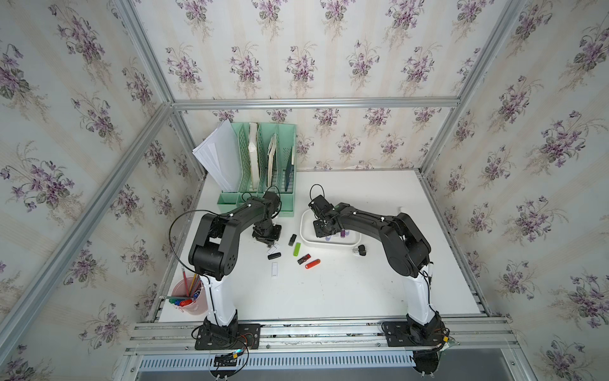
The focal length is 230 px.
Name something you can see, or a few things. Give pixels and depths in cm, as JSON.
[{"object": "white silver usb drive", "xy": [260, 261], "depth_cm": 91.3}, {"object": "white green-band usb drive", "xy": [295, 278], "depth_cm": 87.1}, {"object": "red black swivel usb drive", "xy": [300, 261], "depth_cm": 90.7}, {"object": "white book in organizer", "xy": [253, 140], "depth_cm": 96.5}, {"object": "aluminium frame rail", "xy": [428, 102], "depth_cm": 96.6}, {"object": "white paper stack", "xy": [220, 153], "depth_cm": 96.6}]
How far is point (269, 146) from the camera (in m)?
1.033
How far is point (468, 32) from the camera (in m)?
0.802
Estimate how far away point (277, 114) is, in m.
1.040
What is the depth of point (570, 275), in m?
0.601
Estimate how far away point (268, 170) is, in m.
1.066
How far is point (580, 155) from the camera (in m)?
0.584
